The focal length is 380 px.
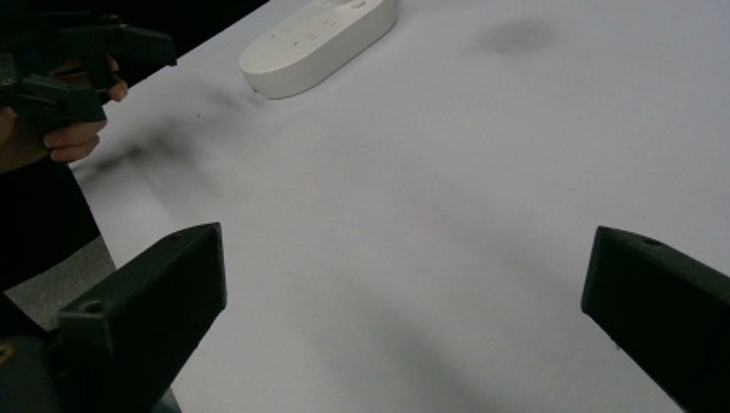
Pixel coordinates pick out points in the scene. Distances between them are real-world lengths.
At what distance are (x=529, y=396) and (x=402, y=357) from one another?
5.4 cm

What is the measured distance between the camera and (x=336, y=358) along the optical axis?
0.594 feet

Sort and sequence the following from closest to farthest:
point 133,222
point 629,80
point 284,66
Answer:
point 629,80, point 133,222, point 284,66

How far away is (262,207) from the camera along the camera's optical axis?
0.269m

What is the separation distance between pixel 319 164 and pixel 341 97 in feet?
0.274

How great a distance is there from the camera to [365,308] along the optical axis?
0.193 m

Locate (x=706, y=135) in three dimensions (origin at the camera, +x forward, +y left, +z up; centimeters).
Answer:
(19.4, -17.9, 3.7)

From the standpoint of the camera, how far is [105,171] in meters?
0.376

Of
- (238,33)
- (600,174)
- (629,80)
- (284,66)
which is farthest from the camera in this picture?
(238,33)

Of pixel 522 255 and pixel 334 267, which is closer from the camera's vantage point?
pixel 522 255

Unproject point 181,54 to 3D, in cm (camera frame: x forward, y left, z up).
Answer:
(58.2, 28.6, 23.8)

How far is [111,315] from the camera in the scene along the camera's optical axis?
5.8cm

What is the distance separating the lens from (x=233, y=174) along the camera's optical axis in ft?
1.006

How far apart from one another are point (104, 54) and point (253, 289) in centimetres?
24.8

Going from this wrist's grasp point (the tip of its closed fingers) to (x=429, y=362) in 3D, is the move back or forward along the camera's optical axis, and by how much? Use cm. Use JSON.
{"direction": "forward", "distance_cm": 5.4}

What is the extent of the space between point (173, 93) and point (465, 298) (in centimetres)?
43.0

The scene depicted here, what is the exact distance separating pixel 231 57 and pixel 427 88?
0.292 metres

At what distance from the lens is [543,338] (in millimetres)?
158

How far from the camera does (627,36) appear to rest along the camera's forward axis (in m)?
0.262

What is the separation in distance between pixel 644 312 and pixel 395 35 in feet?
1.169

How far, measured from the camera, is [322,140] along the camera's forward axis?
298mm

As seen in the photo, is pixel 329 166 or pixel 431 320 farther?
pixel 329 166

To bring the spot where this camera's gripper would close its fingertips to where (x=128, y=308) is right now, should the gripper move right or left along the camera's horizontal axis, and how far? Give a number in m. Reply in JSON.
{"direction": "left", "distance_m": 0.048}

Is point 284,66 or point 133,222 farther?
point 284,66

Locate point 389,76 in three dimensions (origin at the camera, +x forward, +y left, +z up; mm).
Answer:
(327, -22, 114)

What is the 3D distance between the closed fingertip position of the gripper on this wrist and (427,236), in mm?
101

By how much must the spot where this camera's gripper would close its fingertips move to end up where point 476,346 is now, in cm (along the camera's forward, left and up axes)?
(5.2, -4.0, -5.5)
